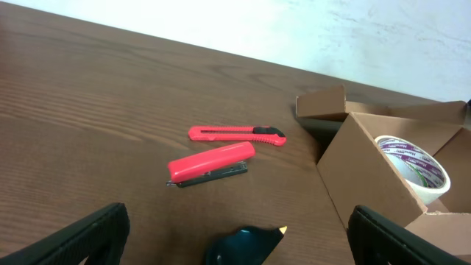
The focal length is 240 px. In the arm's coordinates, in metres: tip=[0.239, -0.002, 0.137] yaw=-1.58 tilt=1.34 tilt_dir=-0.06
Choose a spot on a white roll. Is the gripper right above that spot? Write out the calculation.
White roll: pixel (421, 169)
Spot straight below the gripper: below the image
Gap right in the image ≈ 0.257 m
Gap up in the image ≈ 0.149 m
Image right, in the arm's axes = (cos(yaw), sin(yaw)) = (cos(-1.58), sin(-1.58)) = (-0.009, -1.000)
Image up, in the arm's axes = (-sin(yaw), cos(yaw)) = (1.000, -0.009)
Move = gap right × image right + gap up × image up = 0.257 × (-0.009, -1.000) + 0.149 × (1.000, -0.009) = (0.147, -0.258) m
Goal = tip + move = (0.239, -0.002) + (0.147, -0.258) = (0.386, -0.260) m
Length of the move = √(0.147² + (-0.258)²) = 0.297 m
Lined up (within 0.02 m)? 0.297 ≥ 0.02, so no
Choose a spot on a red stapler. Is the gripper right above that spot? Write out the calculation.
Red stapler: pixel (203, 168)
Spot straight below the gripper: below the image
Gap right in the image ≈ -0.012 m
Gap up in the image ≈ 0.128 m
Image right, in the arm's axes = (cos(yaw), sin(yaw)) = (cos(-1.58), sin(-1.58)) = (-0.009, -1.000)
Image up, in the arm's axes = (-sin(yaw), cos(yaw)) = (1.000, -0.009)
Move = gap right × image right + gap up × image up = -0.012 × (-0.009, -1.000) + 0.128 × (1.000, -0.009) = (0.128, 0.011) m
Goal = tip + move = (0.239, -0.002) + (0.128, 0.011) = (0.367, 0.009) m
Length of the move = √(0.128² + 0.011²) = 0.128 m
Lined up (within 0.02 m)? 0.128 ≥ 0.02, so no
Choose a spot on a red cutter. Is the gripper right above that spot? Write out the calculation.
Red cutter: pixel (267, 135)
Spot straight below the gripper: below the image
Gap right in the image ≈ 0.076 m
Gap up in the image ≈ 0.225 m
Image right, in the arm's axes = (cos(yaw), sin(yaw)) = (cos(-1.58), sin(-1.58)) = (-0.009, -1.000)
Image up, in the arm's axes = (-sin(yaw), cos(yaw)) = (1.000, -0.009)
Move = gap right × image right + gap up × image up = 0.076 × (-0.009, -1.000) + 0.225 × (1.000, -0.009) = (0.224, -0.078) m
Goal = tip + move = (0.239, -0.002) + (0.224, -0.078) = (0.463, -0.080) m
Length of the move = √(0.224² + (-0.078)²) = 0.237 m
Lined up (within 0.02 m)? 0.237 ≥ 0.02, so no
